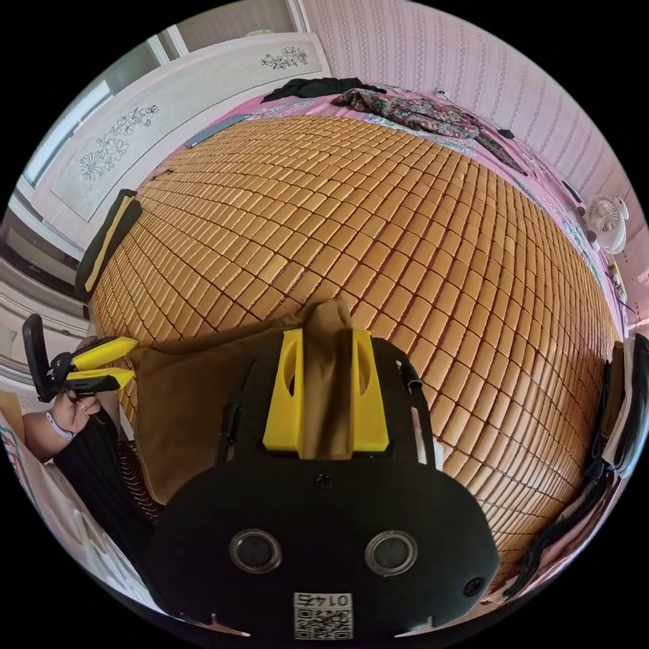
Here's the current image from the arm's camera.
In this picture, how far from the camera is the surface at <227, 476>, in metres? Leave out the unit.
0.043
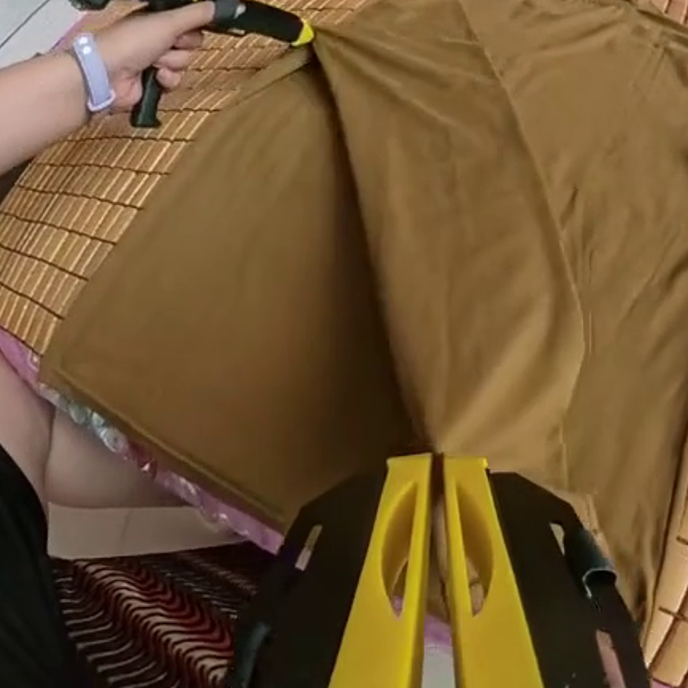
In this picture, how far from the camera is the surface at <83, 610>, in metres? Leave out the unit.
0.303
